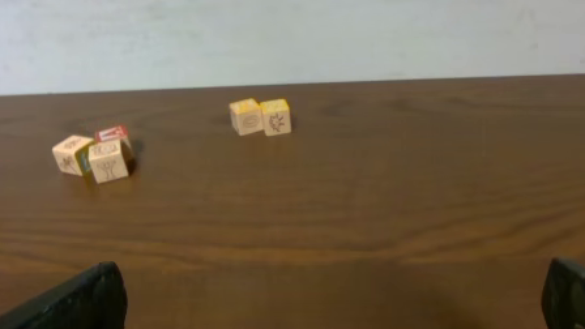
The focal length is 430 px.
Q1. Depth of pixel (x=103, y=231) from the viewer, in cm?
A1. 37 centimeters

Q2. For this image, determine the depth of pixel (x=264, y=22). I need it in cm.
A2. 54 centimeters

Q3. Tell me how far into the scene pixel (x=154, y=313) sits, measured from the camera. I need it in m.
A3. 0.30 meters

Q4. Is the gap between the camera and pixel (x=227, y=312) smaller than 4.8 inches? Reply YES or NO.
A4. NO

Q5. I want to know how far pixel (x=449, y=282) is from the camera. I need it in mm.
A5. 287 millimeters

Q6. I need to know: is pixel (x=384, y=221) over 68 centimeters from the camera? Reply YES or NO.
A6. NO

